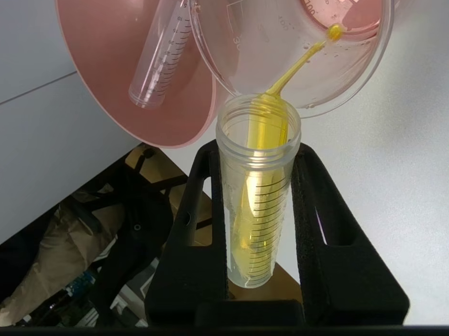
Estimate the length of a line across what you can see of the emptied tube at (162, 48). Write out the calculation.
Real size ≈ 3.0 cm
Opposite edges: (145, 43), (181, 55)
Size in pixels = √((181 − 145)² + (55 − 43)²) = 38 px
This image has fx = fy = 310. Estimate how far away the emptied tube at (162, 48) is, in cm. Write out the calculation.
Depth = focal length × real size ÷ size in pixels = 310 × 3.0 ÷ 38 = 24.5 cm
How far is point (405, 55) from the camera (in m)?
0.191
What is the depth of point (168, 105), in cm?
28.1
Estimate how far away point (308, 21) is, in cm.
20.9
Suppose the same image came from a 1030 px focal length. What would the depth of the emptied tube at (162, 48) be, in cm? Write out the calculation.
Depth = focal length × real size ÷ size in pixels = 1030 × 3.0 ÷ 38 = 81.3 cm
